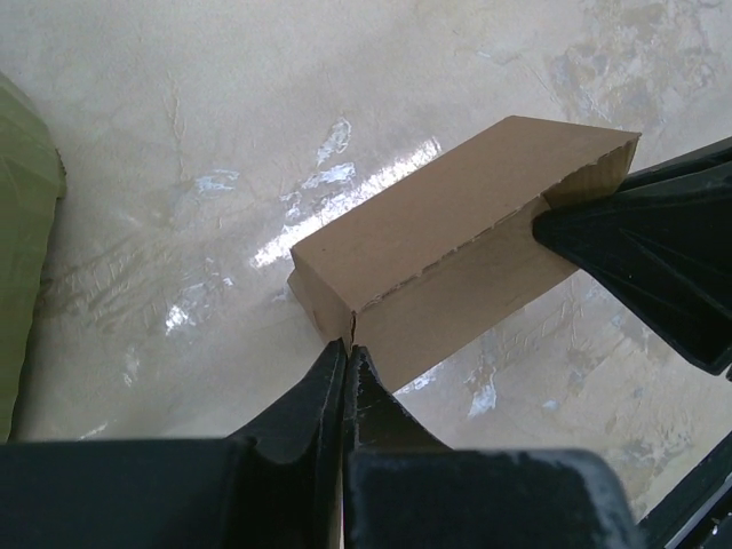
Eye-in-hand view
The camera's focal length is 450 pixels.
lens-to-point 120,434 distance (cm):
24.0
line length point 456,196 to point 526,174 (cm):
2.6
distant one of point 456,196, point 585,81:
point 585,81
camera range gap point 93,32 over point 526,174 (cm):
8.6
